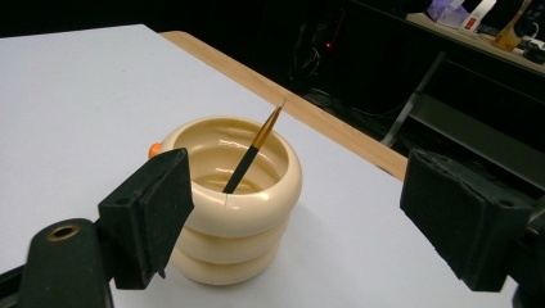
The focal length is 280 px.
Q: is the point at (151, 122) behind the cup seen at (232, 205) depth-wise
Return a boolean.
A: True
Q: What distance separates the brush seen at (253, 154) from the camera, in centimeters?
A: 21.0 cm.
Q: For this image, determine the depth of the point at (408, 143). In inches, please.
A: 69.1 in.
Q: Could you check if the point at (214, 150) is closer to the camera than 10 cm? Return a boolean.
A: False
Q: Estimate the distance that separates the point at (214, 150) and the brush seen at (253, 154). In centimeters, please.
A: 4.3 cm.
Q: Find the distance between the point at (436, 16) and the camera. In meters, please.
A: 1.012 m.
